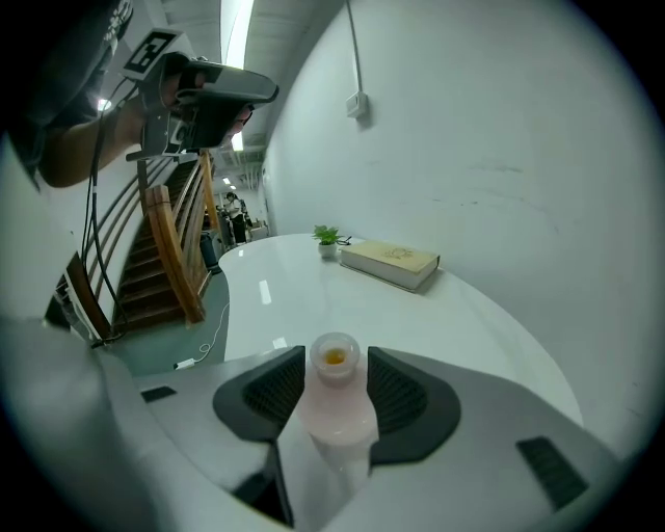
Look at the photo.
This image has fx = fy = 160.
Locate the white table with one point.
(x=311, y=287)
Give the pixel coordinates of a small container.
(x=336, y=406)
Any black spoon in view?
No.
